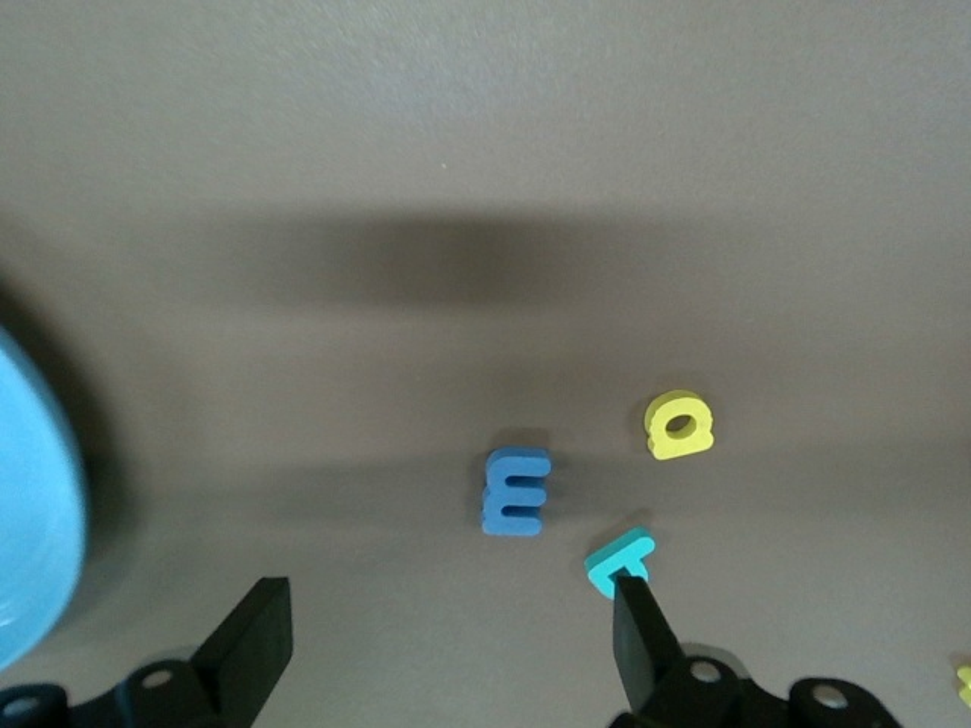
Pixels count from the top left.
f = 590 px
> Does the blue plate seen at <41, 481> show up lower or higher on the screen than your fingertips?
The blue plate seen at <41, 481> is higher in the shot.
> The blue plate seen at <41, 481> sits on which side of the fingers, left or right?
Left, judging by the image.
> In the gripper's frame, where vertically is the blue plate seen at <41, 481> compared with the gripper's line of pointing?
Move 0.020m up.
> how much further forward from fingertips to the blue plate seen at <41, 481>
0.041m more.
